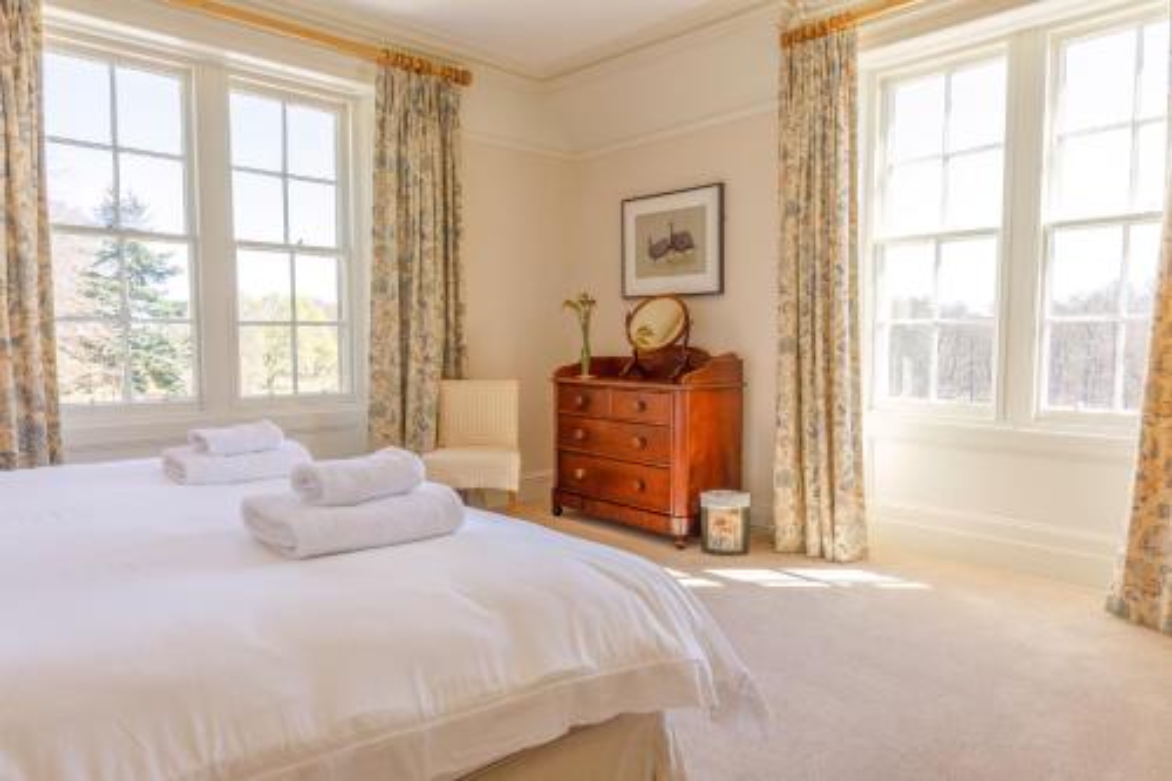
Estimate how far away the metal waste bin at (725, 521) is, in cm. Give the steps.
Endpoints: (725, 489), (725, 554)
Actual span: about 33.1 cm
Span in the image = 554 - 489 = 65 px
Focal length: about 780 px
Depth = focal length * actual span / span in the image = 780 * 33.1 / 65 = 397.2 cm
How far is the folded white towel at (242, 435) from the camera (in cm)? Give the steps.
Endpoints: (189, 445), (284, 433)
Actual span: about 31.0 cm
Span in the image = sqrt((284 - 189)^2 + (445 - 433)^2) = 96 px
Depth = focal length * actual span / span in the image = 780 * 31.0 / 96 = 251.9 cm
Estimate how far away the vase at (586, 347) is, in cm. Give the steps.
Endpoints: (585, 322), (585, 378)
Actual span: about 33.9 cm
Span in the image = 378 - 322 = 56 px
Depth = focal length * actual span / span in the image = 780 * 33.9 / 56 = 472.2 cm
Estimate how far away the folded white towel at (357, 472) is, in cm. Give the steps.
Endpoints: (292, 490), (424, 466)
Actual span: about 28.4 cm
Span in the image = sqrt((424 - 292)^2 + (490 - 466)^2) = 134 px
Depth = focal length * actual span / span in the image = 780 * 28.4 / 134 = 165.3 cm
